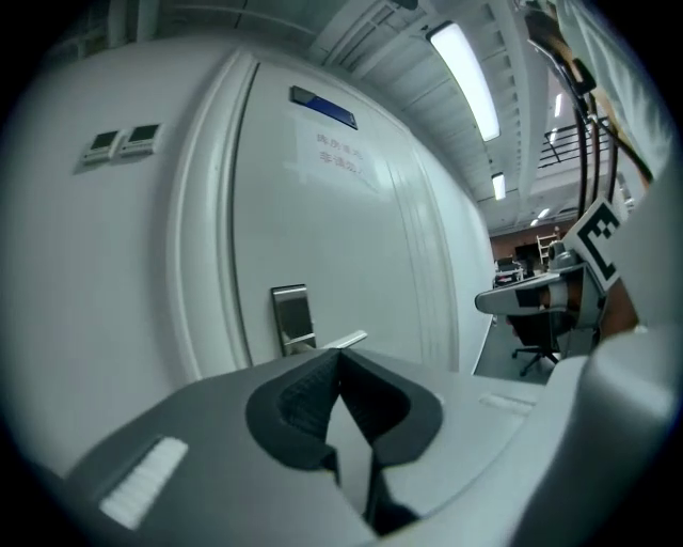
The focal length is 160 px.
the surface at x=472, y=261 vs the lock plate at x=290, y=316 closest:
the lock plate at x=290, y=316
the surface at x=216, y=300 camera distance:
21.9 centimeters
the surface at x=377, y=310 z distance from camera:
42.5 centimeters
extra camera distance the surface at x=356, y=125 compared to the surface at x=314, y=342:
21.5 centimeters
far object the surface at x=476, y=358 vs the surface at x=365, y=374:
the surface at x=476, y=358
